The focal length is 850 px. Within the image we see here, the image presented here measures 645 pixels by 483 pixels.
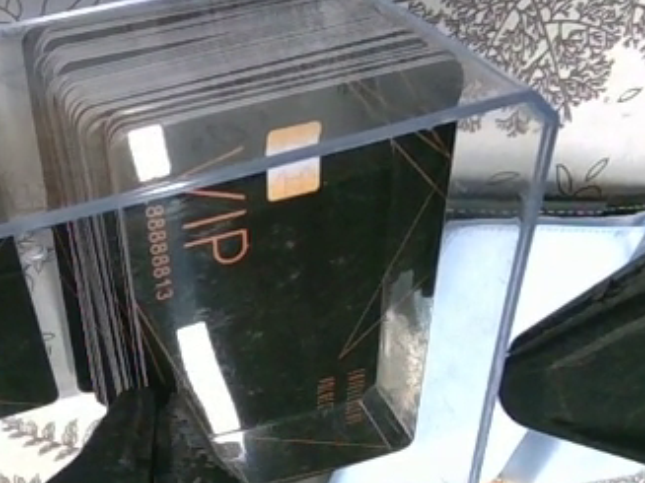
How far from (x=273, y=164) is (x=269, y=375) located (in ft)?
0.16

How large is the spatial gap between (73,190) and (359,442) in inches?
3.48

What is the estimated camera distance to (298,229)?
0.14 m

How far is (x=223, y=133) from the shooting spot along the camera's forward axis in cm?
11.9

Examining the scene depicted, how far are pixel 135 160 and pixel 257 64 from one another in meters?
0.03

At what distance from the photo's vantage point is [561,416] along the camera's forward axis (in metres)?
0.14

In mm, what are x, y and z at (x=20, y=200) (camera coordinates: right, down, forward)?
(-43, -6, 116)

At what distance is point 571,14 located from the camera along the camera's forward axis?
19.3 centimetres

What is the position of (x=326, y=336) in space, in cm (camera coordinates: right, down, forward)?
(0.0, 1.7, 15.3)

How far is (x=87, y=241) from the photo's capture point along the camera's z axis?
134 mm

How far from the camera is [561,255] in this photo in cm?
22.5

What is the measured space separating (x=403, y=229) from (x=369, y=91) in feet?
0.09

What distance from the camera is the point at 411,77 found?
0.13 meters

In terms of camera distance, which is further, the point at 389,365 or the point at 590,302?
the point at 389,365

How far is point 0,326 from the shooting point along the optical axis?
0.17 meters

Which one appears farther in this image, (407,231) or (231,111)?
(407,231)

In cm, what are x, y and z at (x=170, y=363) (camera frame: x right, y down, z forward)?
(-2.6, 2.0, 13.9)

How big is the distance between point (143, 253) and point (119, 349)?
0.03 meters

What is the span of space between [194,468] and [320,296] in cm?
5.2

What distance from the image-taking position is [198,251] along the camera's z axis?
0.13 metres
